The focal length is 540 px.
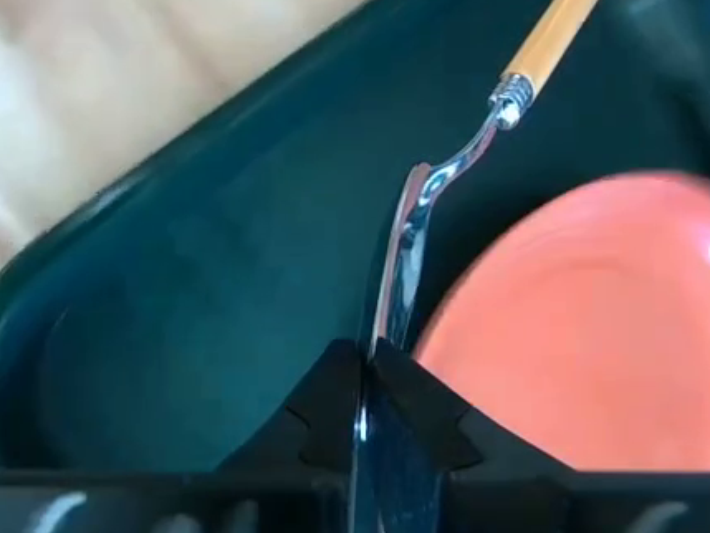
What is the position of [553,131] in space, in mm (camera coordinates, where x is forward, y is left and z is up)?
(256, -91, 62)

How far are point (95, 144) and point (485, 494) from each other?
0.174 m

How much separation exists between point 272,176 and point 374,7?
0.235 ft

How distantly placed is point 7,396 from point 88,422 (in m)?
0.029

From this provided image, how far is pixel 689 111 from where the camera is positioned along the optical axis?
286 mm

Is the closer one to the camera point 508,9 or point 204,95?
point 204,95

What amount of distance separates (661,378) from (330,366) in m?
0.222

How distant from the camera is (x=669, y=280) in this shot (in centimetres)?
24.7

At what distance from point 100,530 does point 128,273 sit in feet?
0.521

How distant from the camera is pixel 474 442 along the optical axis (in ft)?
0.214

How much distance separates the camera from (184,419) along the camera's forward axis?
19.2 centimetres

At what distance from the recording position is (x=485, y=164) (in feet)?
0.788

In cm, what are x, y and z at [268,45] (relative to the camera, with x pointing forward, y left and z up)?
(20.0, 3.3, 8.3)

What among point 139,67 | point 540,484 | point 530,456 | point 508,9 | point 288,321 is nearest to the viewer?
point 540,484

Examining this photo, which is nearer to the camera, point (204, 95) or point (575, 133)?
point (204, 95)

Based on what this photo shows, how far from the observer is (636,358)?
0.250 m

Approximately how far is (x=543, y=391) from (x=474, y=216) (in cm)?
8.0

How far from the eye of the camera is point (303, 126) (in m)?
0.204

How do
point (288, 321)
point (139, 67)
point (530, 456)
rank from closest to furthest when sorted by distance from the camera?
point (530, 456) → point (139, 67) → point (288, 321)

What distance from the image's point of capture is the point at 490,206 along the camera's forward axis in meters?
0.243

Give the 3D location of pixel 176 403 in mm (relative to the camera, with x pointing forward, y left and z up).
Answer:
(190, 65, -50)

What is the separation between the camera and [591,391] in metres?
0.243

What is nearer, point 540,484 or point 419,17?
point 540,484
